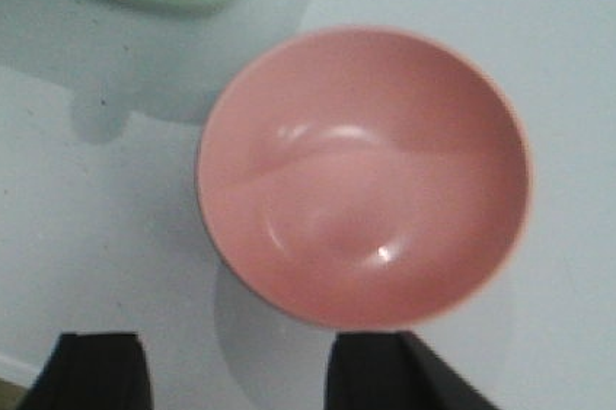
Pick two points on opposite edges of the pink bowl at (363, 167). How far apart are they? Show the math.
Real span ≈ 13.5 cm
Opposite edges: (197, 178), (529, 178)
Span in pixels = 529 − 197 = 332 px
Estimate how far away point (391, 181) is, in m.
0.341
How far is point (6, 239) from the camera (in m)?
0.352
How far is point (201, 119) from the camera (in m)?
0.366
